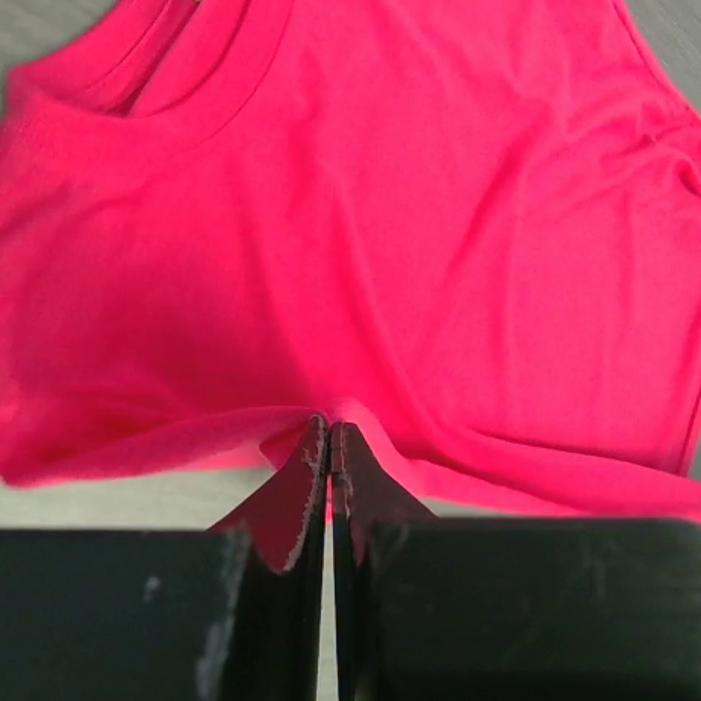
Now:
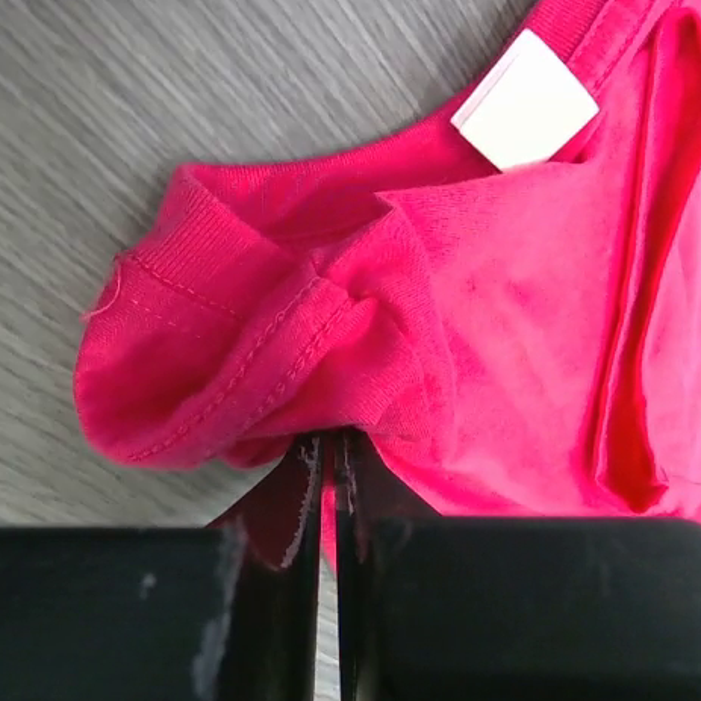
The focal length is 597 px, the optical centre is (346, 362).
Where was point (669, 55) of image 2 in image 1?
out of view
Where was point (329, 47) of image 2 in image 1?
out of view
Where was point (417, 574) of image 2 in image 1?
on the gripper
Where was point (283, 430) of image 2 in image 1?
moved
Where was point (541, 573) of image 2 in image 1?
on the gripper
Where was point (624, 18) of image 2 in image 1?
out of view
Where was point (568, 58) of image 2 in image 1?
out of view
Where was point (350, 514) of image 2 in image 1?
on the gripper
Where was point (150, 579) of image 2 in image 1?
on the gripper
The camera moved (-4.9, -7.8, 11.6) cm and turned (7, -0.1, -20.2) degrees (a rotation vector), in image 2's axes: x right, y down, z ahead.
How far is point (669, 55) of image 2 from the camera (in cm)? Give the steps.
Match in image 1: out of view, so can't triangulate
Depth ≈ 17.7 cm
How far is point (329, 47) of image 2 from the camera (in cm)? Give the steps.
Match in image 1: out of view, so can't triangulate
Depth ≈ 13.4 cm
